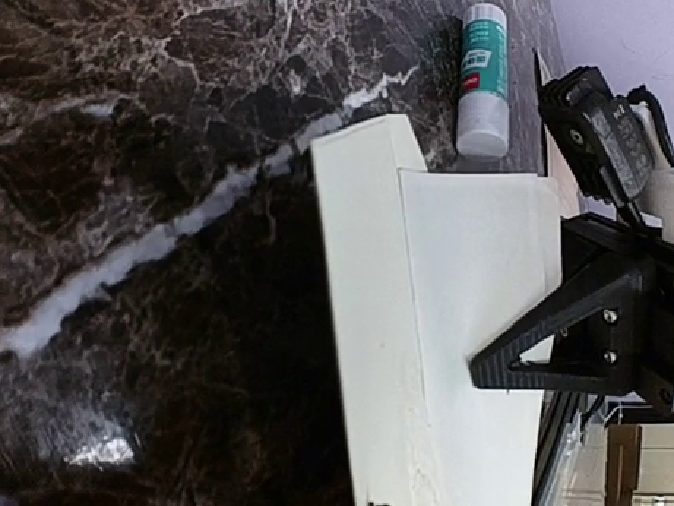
i need the depth for the point at (402,315)
A rough figure will do.
15 centimetres
Where along the depth axis is the point at (69,218), counting from the camera? A rough figure will do.
7 centimetres
Please estimate how far the point at (578,356) lies from the point at (18,133). A rough figure will do.
22 centimetres
Estimate depth: the point at (578,356). A rough figure will do.
21 centimetres
Not the pixel distance, the real one: how far is the point at (316,263) from the point at (69,218)? A rough figure will do.
7 centimetres
Range to the point at (18,133)? A rough figure will do.
7 centimetres
Work out which of the point at (104,53) and the point at (531,146) is closer to the camera.
The point at (104,53)
